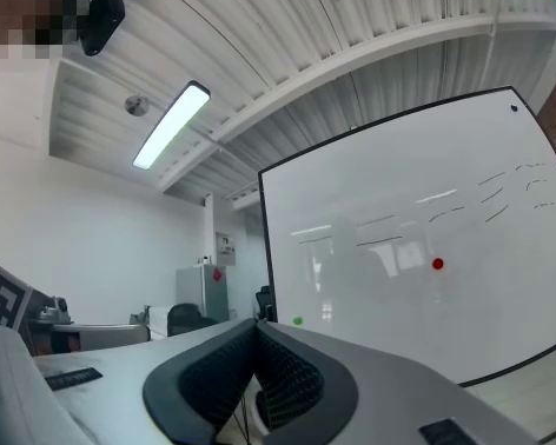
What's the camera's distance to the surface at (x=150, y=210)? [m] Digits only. 2.640
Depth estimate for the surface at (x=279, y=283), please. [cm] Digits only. 71.6
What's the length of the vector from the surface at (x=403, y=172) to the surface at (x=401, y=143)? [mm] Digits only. 129
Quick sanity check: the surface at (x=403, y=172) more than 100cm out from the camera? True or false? false
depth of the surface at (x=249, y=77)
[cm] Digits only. 157.9
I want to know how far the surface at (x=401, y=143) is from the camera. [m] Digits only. 0.604
